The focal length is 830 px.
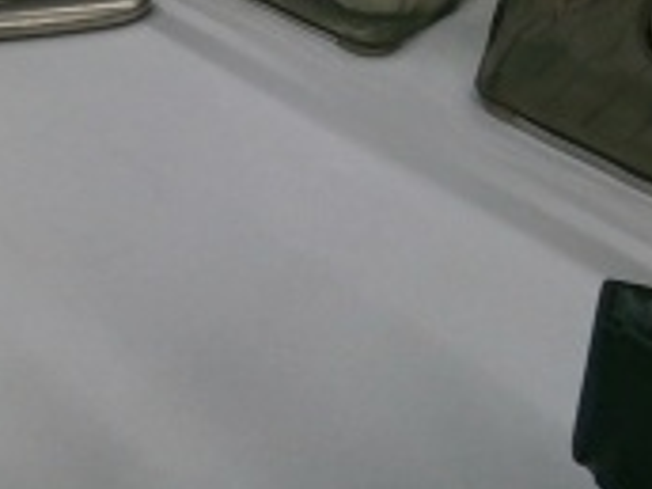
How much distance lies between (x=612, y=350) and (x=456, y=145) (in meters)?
0.124

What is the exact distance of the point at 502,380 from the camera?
0.167m

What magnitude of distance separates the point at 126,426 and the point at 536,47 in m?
0.129

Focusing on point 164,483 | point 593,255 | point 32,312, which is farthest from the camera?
point 593,255

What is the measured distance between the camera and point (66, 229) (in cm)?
18.2

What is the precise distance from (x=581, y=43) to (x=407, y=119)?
43mm

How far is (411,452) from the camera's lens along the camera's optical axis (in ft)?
0.506

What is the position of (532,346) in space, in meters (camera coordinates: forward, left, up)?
(0.173, -0.039, -0.020)

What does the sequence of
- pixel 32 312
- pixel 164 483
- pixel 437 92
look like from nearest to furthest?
1. pixel 164 483
2. pixel 32 312
3. pixel 437 92

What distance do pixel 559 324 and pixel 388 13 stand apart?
9.7 cm

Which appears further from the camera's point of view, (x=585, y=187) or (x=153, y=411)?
(x=585, y=187)

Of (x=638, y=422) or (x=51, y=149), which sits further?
(x=51, y=149)

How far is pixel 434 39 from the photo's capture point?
9.57 inches

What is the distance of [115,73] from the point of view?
0.222 m

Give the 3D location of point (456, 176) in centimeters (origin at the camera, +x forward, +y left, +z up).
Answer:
(20.5, -2.9, 1.6)

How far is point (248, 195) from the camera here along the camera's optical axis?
0.195 metres

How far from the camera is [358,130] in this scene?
213 mm

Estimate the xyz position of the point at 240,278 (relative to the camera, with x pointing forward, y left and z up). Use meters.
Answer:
(0.177, 0.019, -0.007)

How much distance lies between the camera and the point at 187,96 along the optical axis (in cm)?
21.8

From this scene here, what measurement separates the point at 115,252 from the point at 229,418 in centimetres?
4.9

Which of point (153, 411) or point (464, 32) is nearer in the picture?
point (153, 411)

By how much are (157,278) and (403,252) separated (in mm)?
54

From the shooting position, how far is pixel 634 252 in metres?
0.193
